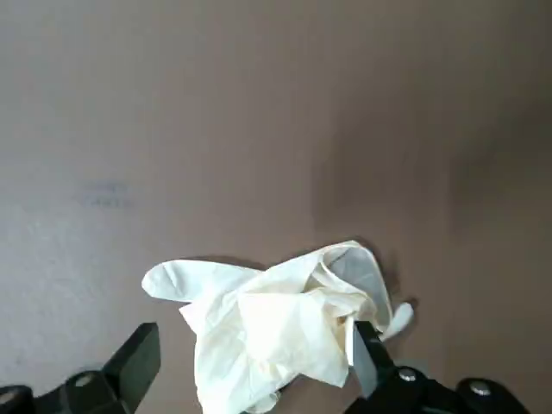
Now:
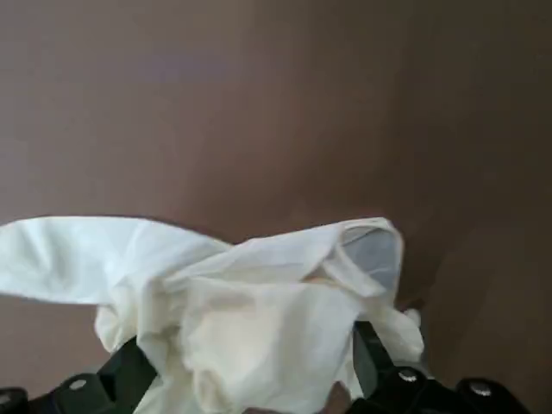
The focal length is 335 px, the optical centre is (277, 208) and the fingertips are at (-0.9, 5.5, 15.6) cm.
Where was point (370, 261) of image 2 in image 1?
[357, 270]
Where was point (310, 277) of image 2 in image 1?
[310, 287]
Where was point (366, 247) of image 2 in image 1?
[350, 261]
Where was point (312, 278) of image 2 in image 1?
[312, 287]
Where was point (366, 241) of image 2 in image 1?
[348, 257]
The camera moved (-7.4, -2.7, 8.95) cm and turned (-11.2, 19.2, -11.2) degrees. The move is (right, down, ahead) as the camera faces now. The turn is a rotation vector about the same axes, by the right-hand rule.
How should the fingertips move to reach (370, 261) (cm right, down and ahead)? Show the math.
In image 1: (357, 270)
Lens distortion: small
Without the rotation = (357, 270) rotated by (11.2, -19.2, 11.2) degrees = (236, 206)
Disparity in x = 236 − 370 = -134 px
Pixels from centre = 236 − 277 = -41 px
Depth = (focal length × move right − pixels from centre × move ahead) / disparity = (335 × (-7.4) − (-41) × 8.95) / (-134) = (-2479 − (-366.95)) / (-134) = -2112.05 / (-134) = 15.8 cm
Right of the camera = (x − centre x) × depth / focal length = (370 − 277) × 15.8 / 335 = 4.4 cm
Down from the camera = (y − centre y) × depth / focal length = (261 − 208) × 15.8 / 335 = 2.5 cm
From the fingertips = (right, down, depth) − fingertips = (4.4, 2.5, 15.8) − (-0.9, 5.5, 15.6) = (5.3, -3.0, 0.2) cm
Would closing now pinch that exact spot? no
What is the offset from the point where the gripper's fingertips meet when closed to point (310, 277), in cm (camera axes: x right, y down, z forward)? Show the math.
In image 1: (310, 287)
Lens distortion: small
Without the rotation = (310, 287) rotated by (11.2, -19.2, 11.2) degrees = (187, 215)
Disparity in x = 187 − 310 = -123 px
Pixels from centre = 187 − 277 = -90 px
Depth = (focal length × move right − pixels from centre × move ahead) / disparity = (335 × (-7.4) − (-90) × 8.95) / (-123) = (-2479 − (-805.5)) / (-123) = -1673.5 / (-123) = 13.6 cm
Right of the camera = (x − centre x) × depth / focal length = (310 − 277) × 13.6 / 335 = 1.3 cm
Down from the camera = (y − centre y) × depth / focal length = (277 − 208) × 13.6 / 335 = 2.8 cm
From the fingertips = (right, down, depth) − fingertips = (1.3, 2.8, 13.6) − (-0.9, 5.5, 15.6) = (2.2, -2.7, -2.0) cm
Would closing now pinch that exact spot? no
